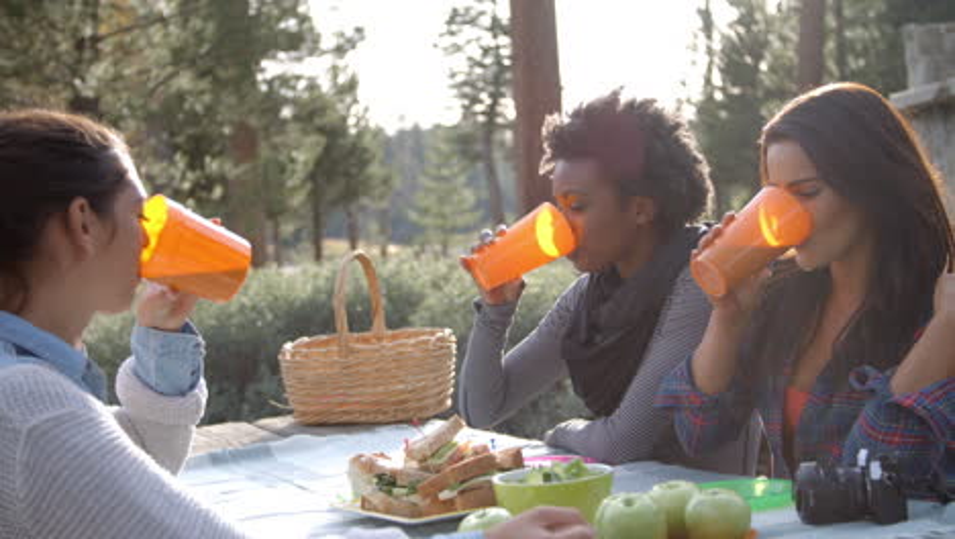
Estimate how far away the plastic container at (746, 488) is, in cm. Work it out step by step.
Edge pixels: (700, 486), (792, 486)
Physical span ≈ 15.1 cm
Span in pixels = 792 − 700 = 92 px
Focal length ≈ 1100 px
Distance = focal length × physical span ÷ span in pixels = 1100 × 15.1 ÷ 92 = 180.5 cm
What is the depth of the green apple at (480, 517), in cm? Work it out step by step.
Edge pixels: (458, 530), (506, 508)
Physical span ≈ 7.1 cm
Span in pixels = √((506 − 458)² + (530 − 508)²) = 53 px
Distance = focal length × physical span ÷ span in pixels = 1100 × 7.1 ÷ 53 = 147.4 cm
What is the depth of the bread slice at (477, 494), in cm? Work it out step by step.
Edge pixels: (453, 500), (495, 500)
Physical span ≈ 7.4 cm
Span in pixels = 495 − 453 = 42 px
Distance = focal length × physical span ÷ span in pixels = 1100 × 7.4 ÷ 42 = 193.8 cm
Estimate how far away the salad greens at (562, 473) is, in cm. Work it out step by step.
Edge pixels: (524, 477), (591, 470)
Physical span ≈ 10.1 cm
Span in pixels = √((591 − 524)² + (477 − 470)²) = 67 px
Distance = focal length × physical span ÷ span in pixels = 1100 × 10.1 ÷ 67 = 165.8 cm
